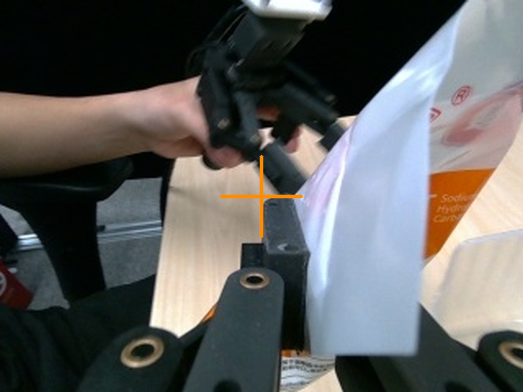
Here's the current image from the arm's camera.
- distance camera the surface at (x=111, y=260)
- The surface at (x=111, y=260) sits about 1.247 meters away.
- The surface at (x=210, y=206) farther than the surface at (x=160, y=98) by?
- Looks like 0.105 meters.
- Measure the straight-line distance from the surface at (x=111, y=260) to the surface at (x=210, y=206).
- 0.983 meters or so.
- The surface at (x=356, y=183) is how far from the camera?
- 0.070 meters.
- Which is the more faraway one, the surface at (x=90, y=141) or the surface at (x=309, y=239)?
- Farther: the surface at (x=90, y=141)
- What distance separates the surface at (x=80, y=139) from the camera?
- Depth: 0.353 meters.
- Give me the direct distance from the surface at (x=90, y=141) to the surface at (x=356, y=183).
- Straight line: 0.345 meters.
